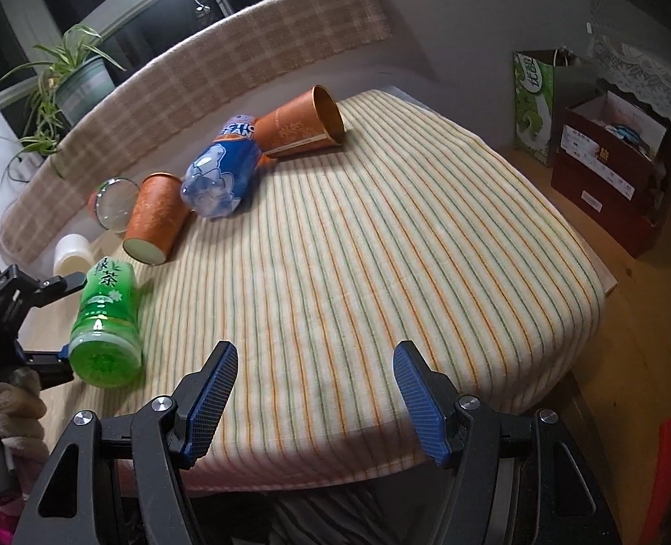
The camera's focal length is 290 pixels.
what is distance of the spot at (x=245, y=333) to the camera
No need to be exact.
Maybe 0.19 m.
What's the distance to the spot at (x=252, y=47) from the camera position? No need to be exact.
The camera is 0.32 m from the spot at (x=252, y=47).
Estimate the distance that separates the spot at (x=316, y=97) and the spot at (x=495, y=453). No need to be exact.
I get 0.32 m.
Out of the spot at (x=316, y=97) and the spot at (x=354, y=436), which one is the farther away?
the spot at (x=316, y=97)
